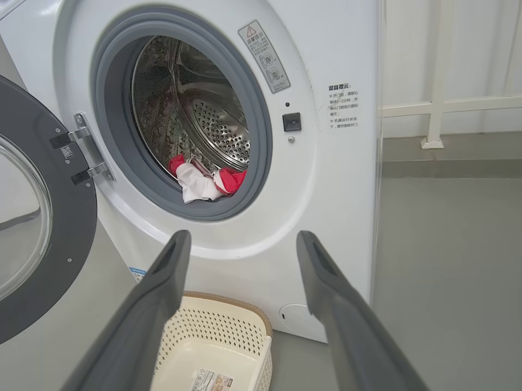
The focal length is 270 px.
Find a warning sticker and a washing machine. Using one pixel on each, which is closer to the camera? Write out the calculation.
Warning sticker: pixel (253, 36), depth ≈ 29.0 cm
Washing machine: pixel (38, 167), depth ≈ 42.3 cm
Compare the depths: 29.0 < 42.3
Closer to the camera: warning sticker
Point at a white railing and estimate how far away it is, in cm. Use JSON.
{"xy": [439, 106], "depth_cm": 82.4}
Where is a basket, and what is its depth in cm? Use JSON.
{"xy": [215, 354], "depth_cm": 53.6}
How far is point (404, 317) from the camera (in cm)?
51.3
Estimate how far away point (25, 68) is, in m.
0.43
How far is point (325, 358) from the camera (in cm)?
48.5
